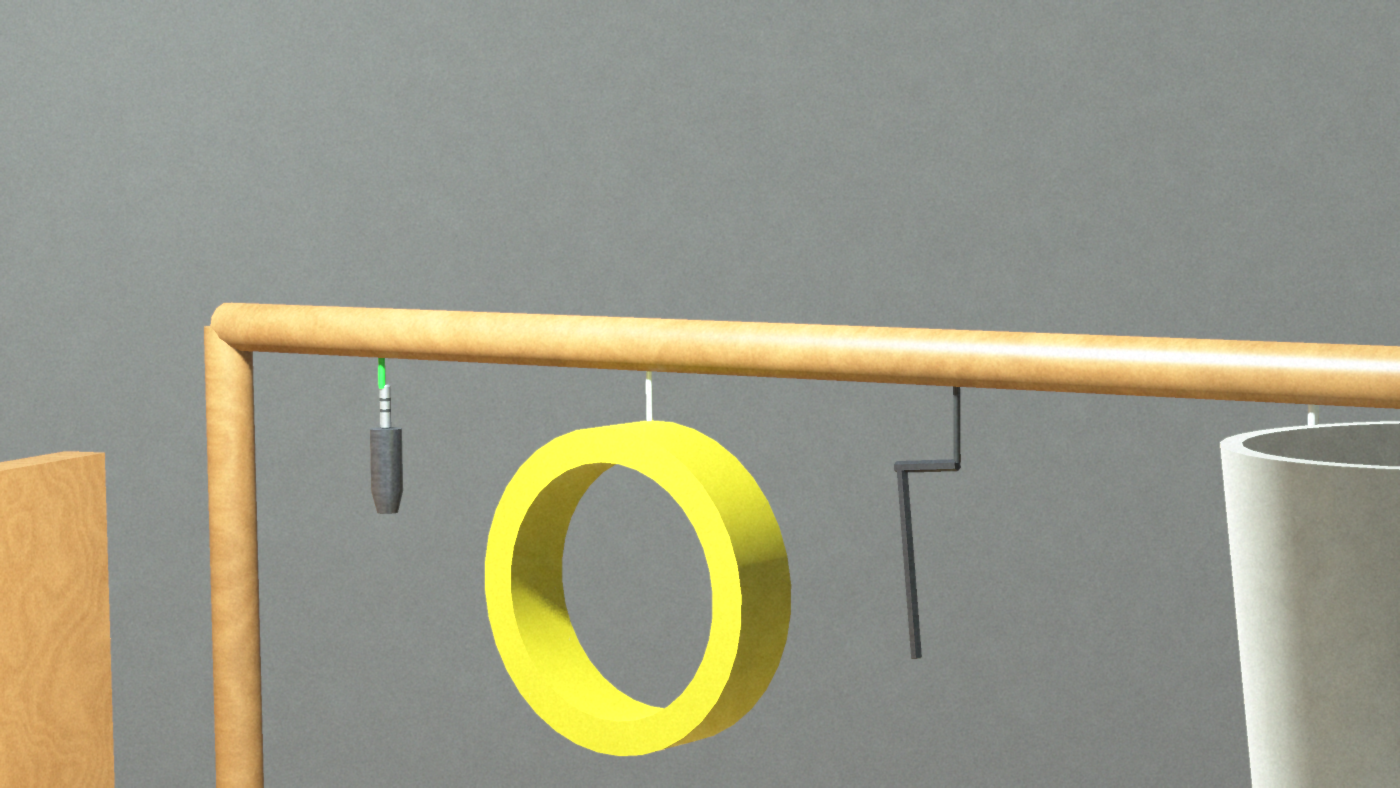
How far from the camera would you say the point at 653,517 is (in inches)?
158.59

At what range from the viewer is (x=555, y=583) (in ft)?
3.333

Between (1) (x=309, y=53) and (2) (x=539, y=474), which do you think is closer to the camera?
(2) (x=539, y=474)

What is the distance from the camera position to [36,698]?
4.533 ft

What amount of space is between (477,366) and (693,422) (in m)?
0.269

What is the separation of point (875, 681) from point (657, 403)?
436 mm

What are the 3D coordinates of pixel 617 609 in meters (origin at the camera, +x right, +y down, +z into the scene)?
(-0.099, 0.259, 4.030)

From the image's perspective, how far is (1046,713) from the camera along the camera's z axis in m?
4.126

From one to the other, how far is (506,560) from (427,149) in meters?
2.980

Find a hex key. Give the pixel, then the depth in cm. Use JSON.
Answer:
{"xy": [908, 538], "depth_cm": 93.6}

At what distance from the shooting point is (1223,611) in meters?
4.151

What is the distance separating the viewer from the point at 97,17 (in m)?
3.876

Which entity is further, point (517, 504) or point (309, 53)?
point (309, 53)

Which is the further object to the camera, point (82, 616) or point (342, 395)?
point (342, 395)

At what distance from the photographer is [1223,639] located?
4.154 m

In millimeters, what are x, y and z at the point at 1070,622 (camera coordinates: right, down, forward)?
(456, 281, 4121)

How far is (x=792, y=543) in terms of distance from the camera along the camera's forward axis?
13.313ft

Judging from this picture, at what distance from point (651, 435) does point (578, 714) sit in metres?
0.088
